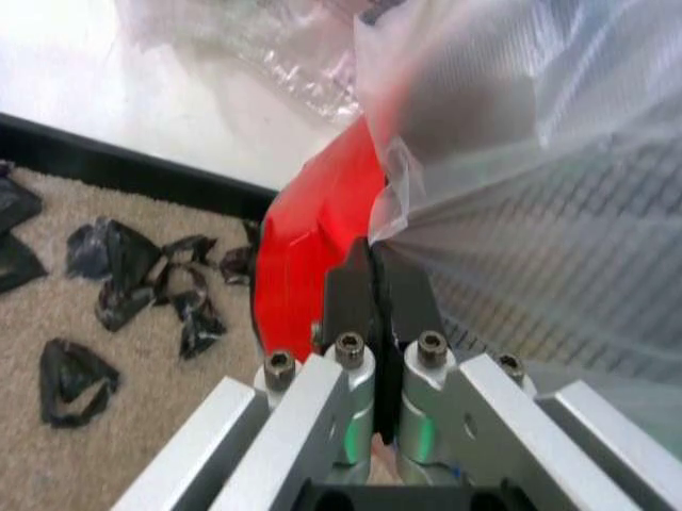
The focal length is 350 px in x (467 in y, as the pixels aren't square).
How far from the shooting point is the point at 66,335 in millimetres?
333

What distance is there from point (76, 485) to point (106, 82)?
0.931 ft

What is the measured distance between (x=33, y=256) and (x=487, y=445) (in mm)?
440

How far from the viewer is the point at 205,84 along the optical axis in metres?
0.377

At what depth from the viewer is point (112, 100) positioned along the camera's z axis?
36.1cm

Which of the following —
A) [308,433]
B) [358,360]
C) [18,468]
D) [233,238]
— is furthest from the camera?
[233,238]

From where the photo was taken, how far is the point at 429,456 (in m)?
0.095

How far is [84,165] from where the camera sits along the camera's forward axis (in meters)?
0.396

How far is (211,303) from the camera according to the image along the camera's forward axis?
42.9cm

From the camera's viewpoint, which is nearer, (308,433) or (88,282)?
(308,433)

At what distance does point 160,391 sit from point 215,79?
25.5cm

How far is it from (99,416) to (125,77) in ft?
0.822

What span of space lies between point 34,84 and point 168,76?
0.396 ft

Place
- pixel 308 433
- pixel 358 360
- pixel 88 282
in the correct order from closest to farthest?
pixel 308 433
pixel 358 360
pixel 88 282

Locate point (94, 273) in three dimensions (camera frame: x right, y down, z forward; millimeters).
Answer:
(-263, 11, 371)

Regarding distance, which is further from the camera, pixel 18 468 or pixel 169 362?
pixel 169 362

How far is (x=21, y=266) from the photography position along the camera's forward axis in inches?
13.34

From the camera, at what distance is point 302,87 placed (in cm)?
36.8

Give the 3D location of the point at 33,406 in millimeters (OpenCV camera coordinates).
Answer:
(-265, 95, 299)

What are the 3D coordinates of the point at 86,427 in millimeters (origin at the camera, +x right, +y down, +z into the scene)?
(-228, 114, 311)

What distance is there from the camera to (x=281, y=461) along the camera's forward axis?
62mm

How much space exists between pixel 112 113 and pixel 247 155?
151 mm

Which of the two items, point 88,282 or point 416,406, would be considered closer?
point 416,406
